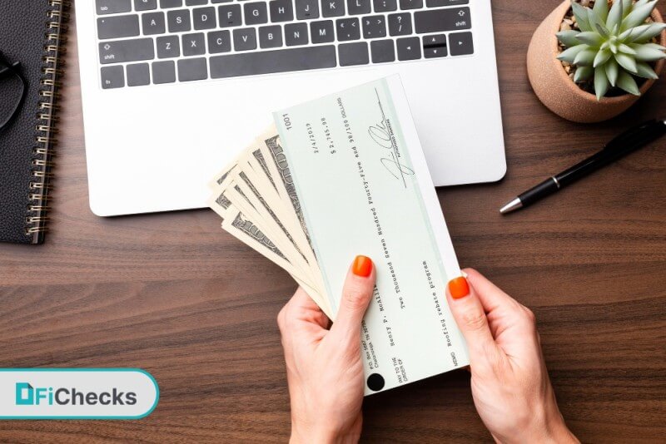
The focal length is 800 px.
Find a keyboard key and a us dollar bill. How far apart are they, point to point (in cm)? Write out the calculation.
Keyboard key: pixel (273, 61), depth ≈ 57.4 cm
Us dollar bill: pixel (286, 179), depth ≈ 56.1 cm
Difference in the image plane ≈ 8.6 cm
Depth difference = 57.4 - 56.1 = 1.3 cm
Total distance = √(difference in the image plane² + depth difference²) = √(8.6² + 1.3²) = 8.7 cm
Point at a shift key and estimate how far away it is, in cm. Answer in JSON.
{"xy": [442, 20], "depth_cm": 57.1}
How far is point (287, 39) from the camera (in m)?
0.57
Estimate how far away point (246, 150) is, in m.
0.56
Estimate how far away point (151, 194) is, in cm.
58.2
